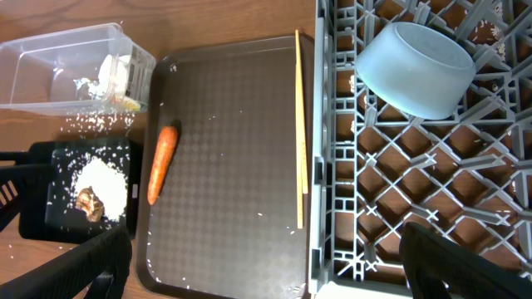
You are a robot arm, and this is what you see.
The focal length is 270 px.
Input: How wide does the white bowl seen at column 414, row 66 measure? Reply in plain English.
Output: The span of the white bowl seen at column 414, row 66 from edge to edge is 10.1 centimetres.
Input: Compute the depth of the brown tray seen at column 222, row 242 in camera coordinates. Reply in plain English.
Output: The distance from the camera to the brown tray seen at column 222, row 242 is 41.2 centimetres.
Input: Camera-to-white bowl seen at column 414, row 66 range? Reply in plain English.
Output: By my estimate, the white bowl seen at column 414, row 66 is 24.5 centimetres from the camera.
